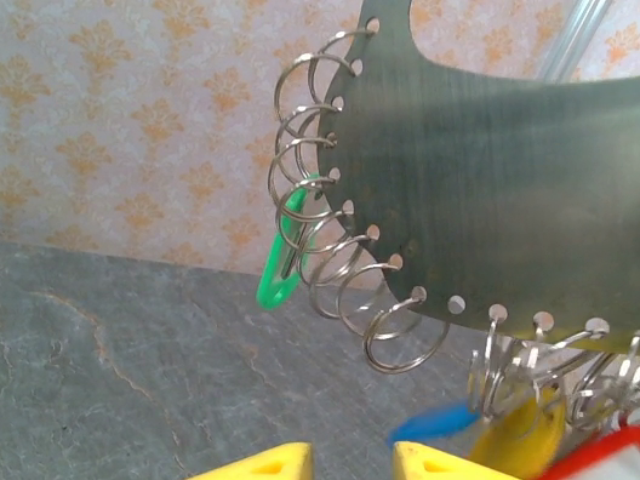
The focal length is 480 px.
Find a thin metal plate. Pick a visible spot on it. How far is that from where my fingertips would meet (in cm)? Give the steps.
Where the fingertips would meet: at (355, 465), depth ≈ 9.3 cm
Thin metal plate: at (580, 200), depth ≈ 8.9 cm
Forward = object depth - fingertip depth = 8.9 - 9.3 = -0.4 cm
Right of the fingertips ≈ 4.2 cm
Down from the fingertips ≈ -5.1 cm
Total distance = sqrt(forward^2 + right^2 + down^2) = sqrt((-0.4)^2 + 4.2^2 + (-5.1)^2) = 6.6 cm
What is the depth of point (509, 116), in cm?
9.5
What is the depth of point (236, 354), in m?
0.510
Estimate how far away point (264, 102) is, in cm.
61.8
